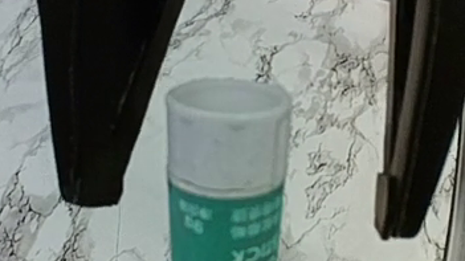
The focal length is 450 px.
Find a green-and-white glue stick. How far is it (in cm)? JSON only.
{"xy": [229, 126], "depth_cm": 5.9}
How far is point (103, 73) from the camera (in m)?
0.08
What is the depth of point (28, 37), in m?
0.48
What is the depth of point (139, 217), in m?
0.34
